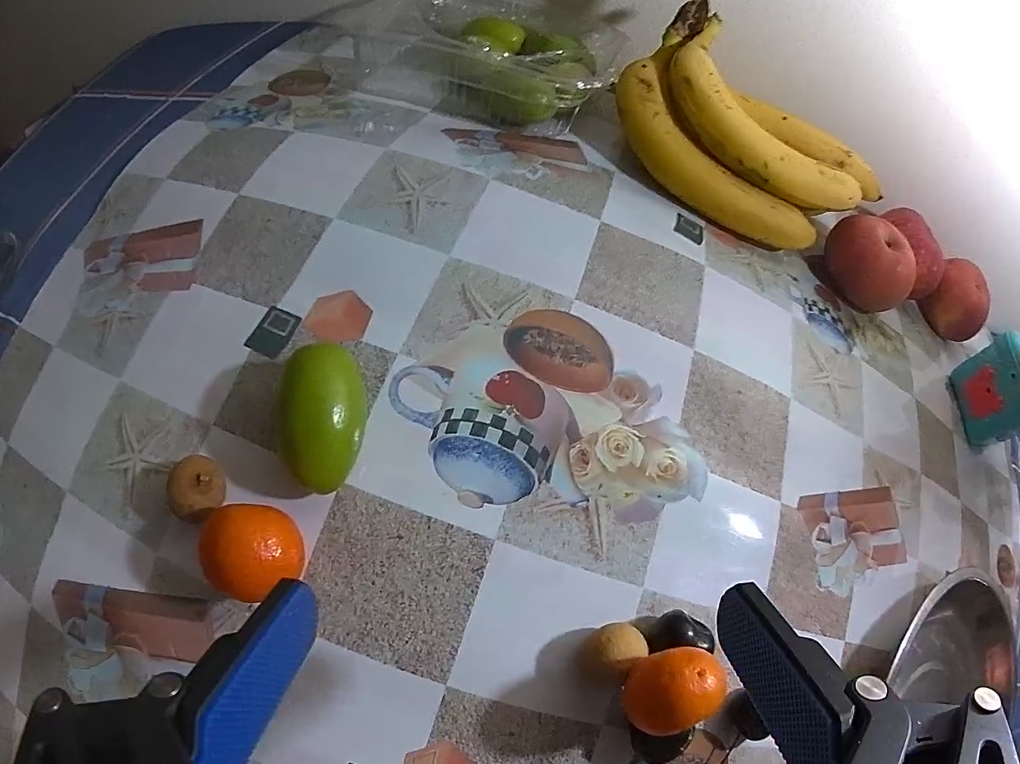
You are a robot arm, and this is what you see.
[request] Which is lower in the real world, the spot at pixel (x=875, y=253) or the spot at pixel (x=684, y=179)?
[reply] The spot at pixel (x=684, y=179)
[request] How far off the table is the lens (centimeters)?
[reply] 18.7cm
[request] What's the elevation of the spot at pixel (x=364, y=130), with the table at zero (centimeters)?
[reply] 0.0cm
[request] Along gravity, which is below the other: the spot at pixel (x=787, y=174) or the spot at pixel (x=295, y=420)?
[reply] The spot at pixel (x=295, y=420)
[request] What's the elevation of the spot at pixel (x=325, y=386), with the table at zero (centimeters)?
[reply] 3.1cm
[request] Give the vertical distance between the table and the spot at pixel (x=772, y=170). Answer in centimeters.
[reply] 5.0cm
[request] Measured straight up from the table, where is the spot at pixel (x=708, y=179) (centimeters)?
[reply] 2.5cm
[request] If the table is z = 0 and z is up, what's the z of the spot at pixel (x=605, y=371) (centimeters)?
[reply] 0.0cm
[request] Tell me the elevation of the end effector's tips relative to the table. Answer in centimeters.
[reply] 5.4cm
